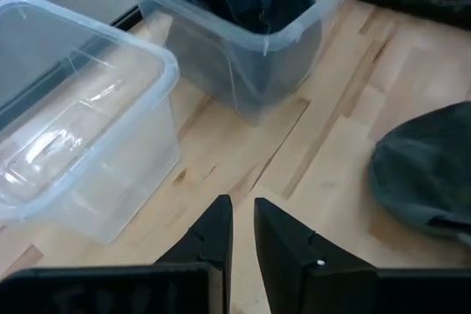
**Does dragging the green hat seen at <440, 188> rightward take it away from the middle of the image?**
yes

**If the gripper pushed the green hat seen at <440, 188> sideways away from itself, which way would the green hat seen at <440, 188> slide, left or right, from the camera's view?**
right

